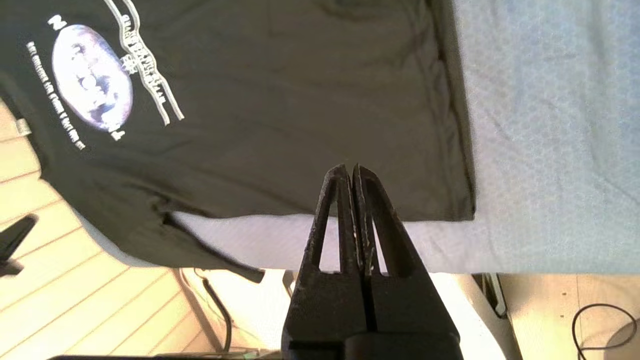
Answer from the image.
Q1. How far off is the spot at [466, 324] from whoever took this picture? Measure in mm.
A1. Around 720 mm

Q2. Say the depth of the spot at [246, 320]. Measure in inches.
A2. Around 61.2 in

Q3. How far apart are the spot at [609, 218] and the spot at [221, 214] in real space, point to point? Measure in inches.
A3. Around 16.5 in

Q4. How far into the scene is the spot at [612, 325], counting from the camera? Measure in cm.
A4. Around 83.6 cm

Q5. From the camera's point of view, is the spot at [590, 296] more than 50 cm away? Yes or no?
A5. Yes

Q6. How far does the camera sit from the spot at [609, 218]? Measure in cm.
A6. Around 27.0 cm

